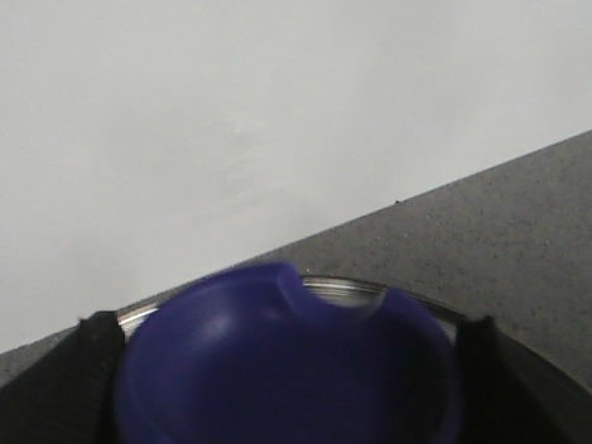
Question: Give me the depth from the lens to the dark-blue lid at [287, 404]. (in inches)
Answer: 4.5 in.

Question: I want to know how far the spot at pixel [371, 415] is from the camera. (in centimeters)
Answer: 11.2 cm.

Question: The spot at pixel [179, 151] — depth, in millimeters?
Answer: 388 mm.

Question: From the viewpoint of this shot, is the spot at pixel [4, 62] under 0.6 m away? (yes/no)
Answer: Yes.

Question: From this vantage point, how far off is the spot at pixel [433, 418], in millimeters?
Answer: 106 mm.

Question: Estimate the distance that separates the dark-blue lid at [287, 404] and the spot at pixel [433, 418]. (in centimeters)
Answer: 2.6 cm.

